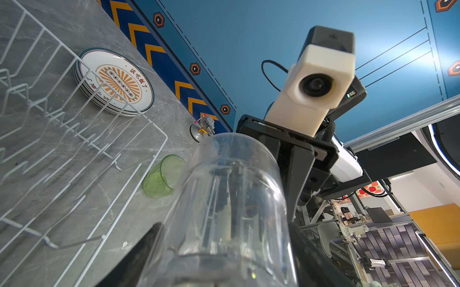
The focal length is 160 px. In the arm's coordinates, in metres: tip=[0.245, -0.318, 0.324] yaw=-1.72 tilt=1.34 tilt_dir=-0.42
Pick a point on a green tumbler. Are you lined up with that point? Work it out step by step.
Green tumbler: pixel (160, 180)
Spot straight below the gripper: (222, 233)
Offset right in the image ≈ 0.061 m, after correcting for the viewing angle (in raw pixels, the point is left of the landing spot)
Offset up in the image ≈ 0.150 m
Image right, in the arm's axes = (cos(yaw), sin(yaw)) = (cos(-1.72), sin(-1.72)) = (-0.149, -0.989)
Image up, in the arm's axes = (-sin(yaw), cos(yaw)) = (0.989, -0.149)
Move = offset right * image right + offset up * image up = 0.061 * (-0.149, -0.989) + 0.150 * (0.989, -0.149) = (0.139, -0.083) m
Goal = tip + move = (0.245, -0.318) + (0.139, -0.083) = (0.384, -0.401) m
Length of the move = sqrt(0.139^2 + (-0.083)^2) = 0.162 m
Lined up (within 0.02 m)? 0.162 >= 0.02, so no
